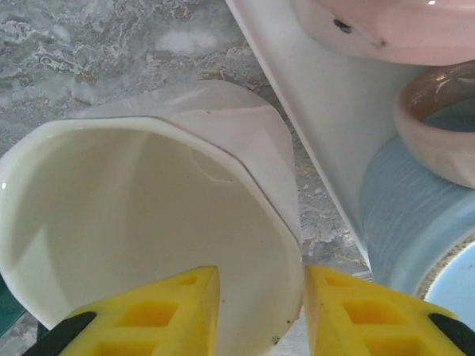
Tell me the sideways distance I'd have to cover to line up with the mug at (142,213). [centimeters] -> To be in line with the mug at (142,213), the fingertips should slide 5.3 cm left.
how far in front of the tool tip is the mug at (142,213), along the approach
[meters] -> The fingertips would draw level with the mug at (142,213) after a forward move of 0.047 m.
